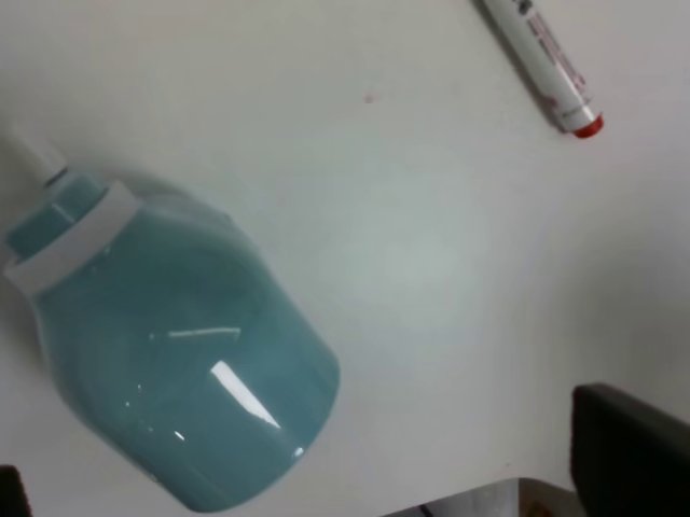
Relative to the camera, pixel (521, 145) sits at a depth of 0.240 metres.
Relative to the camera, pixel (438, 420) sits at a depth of 0.267 metres.
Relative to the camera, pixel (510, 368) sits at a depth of 0.270 metres.
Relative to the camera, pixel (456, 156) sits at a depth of 0.233 metres.
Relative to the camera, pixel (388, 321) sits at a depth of 0.248 metres.
